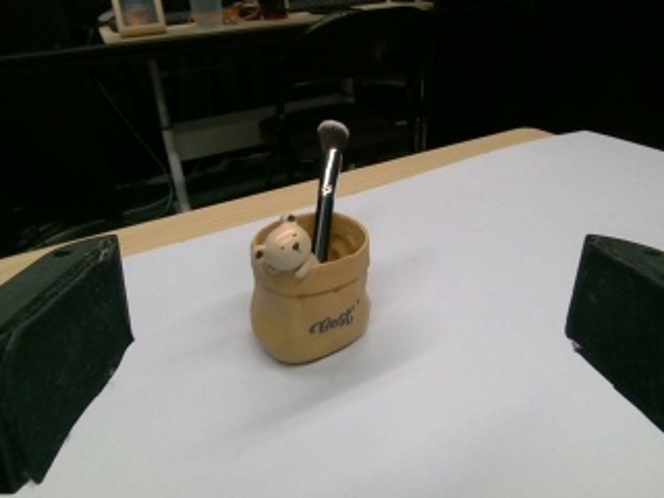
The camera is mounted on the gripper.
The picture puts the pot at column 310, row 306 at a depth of twenty-seven centimetres.
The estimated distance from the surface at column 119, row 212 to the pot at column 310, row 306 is one hundred fifty-five centimetres.
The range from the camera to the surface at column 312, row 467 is twenty-four centimetres.
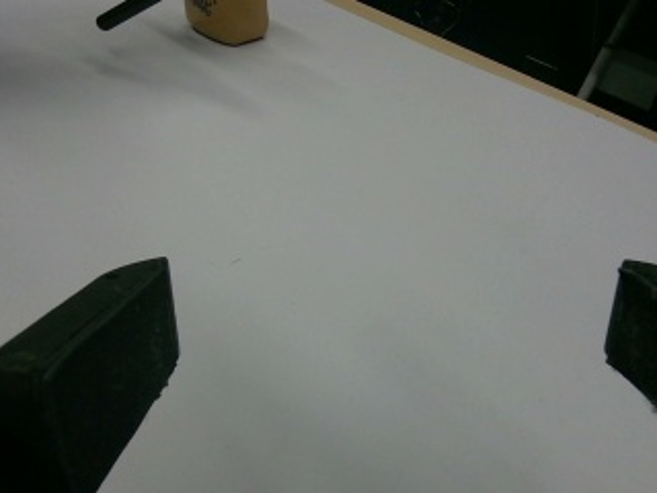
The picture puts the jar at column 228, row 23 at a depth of forty-three centimetres.
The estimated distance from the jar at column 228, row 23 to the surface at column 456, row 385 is thirty-nine centimetres.
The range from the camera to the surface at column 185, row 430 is eighteen centimetres.
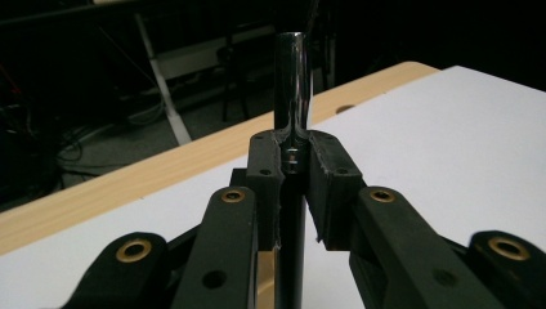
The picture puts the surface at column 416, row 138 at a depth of thirty-seven centimetres.
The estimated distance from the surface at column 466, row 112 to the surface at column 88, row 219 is fifty-four centimetres.
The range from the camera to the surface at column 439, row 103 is forty-three centimetres.
